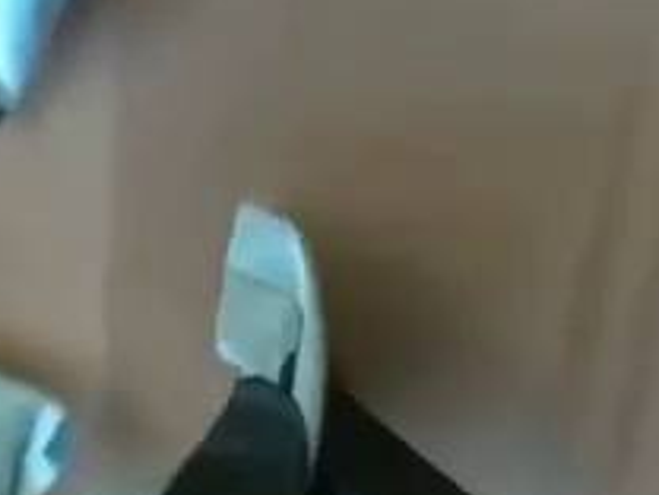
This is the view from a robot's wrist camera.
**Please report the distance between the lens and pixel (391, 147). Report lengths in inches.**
3.7 inches

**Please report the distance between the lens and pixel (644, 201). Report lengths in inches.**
3.7 inches

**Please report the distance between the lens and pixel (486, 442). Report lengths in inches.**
4.2 inches

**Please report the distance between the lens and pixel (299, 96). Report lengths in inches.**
3.7 inches

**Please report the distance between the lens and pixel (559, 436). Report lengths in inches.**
4.1 inches

